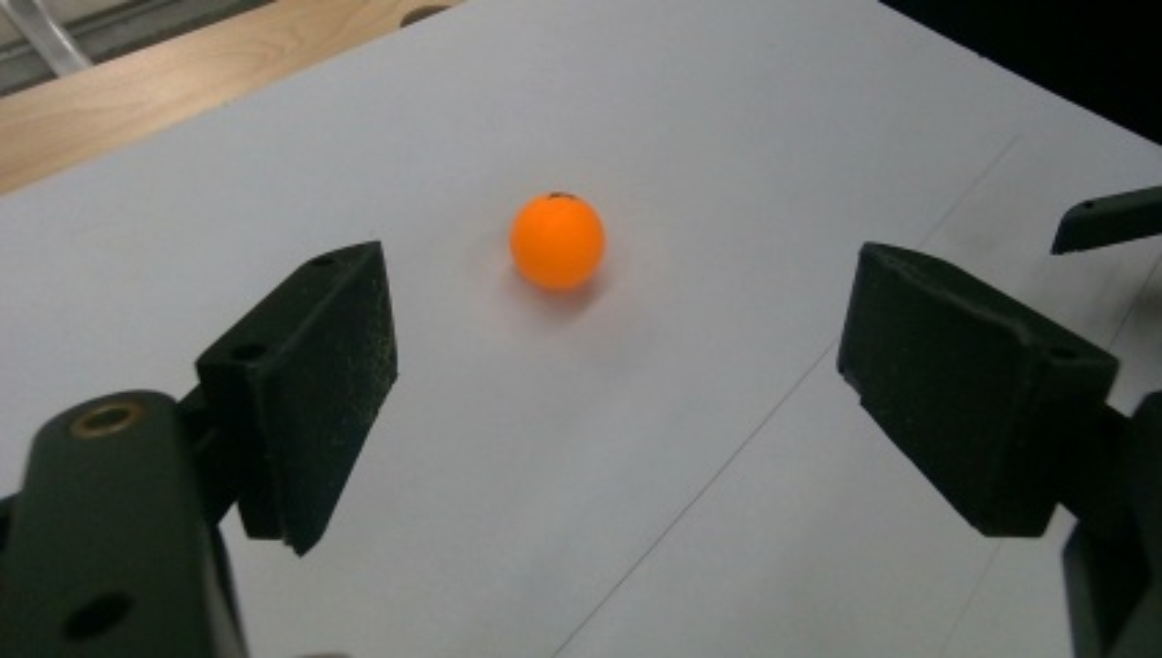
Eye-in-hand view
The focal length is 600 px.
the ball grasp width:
3.9 cm
